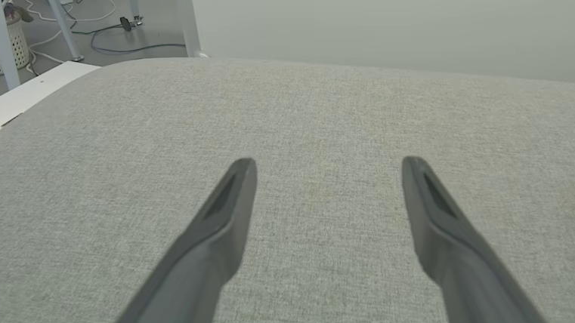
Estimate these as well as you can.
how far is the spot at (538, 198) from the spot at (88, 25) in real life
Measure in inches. Measured in 3D, the distance from the spot at (88, 25) to the spot at (538, 198) is 69.3in.
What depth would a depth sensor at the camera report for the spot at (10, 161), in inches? The distance from the camera to the spot at (10, 161) comes out to 11.6in.
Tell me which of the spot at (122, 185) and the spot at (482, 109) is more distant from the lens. Ranking the spot at (122, 185) and the spot at (482, 109) by depth, the farther comes out as the spot at (482, 109).
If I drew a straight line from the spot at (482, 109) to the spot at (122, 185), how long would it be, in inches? The segment joining the spot at (482, 109) and the spot at (122, 185) has a length of 11.7in.
